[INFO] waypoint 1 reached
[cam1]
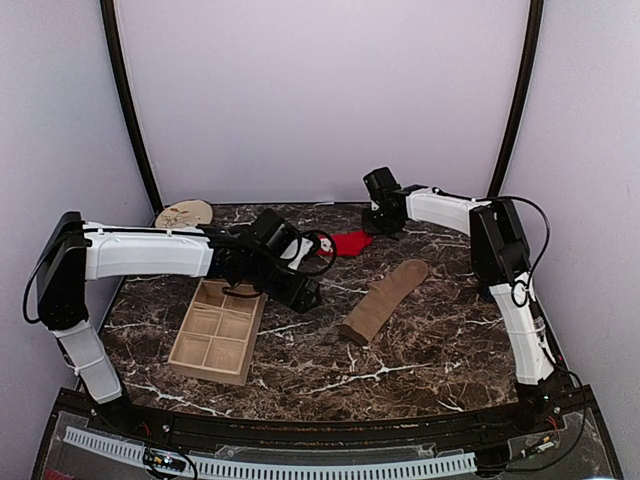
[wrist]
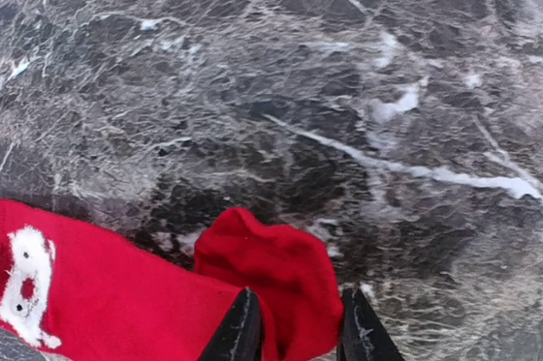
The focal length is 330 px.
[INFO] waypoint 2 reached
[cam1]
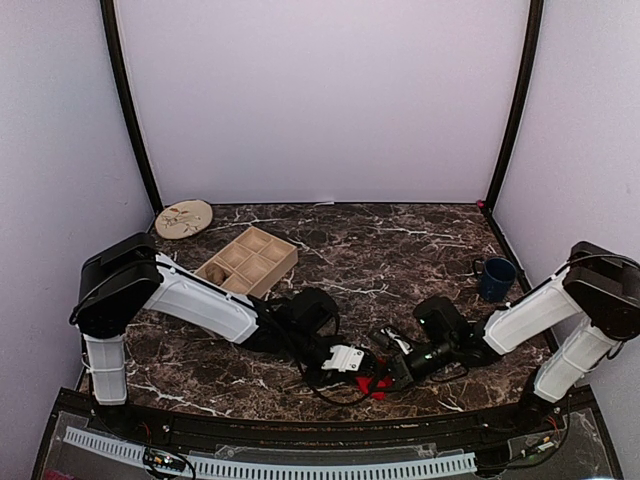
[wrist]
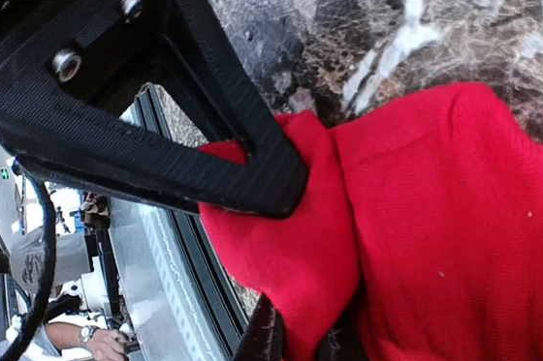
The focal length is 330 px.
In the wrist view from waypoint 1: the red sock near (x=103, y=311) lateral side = left
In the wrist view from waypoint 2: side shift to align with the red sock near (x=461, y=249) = 3.2 cm right
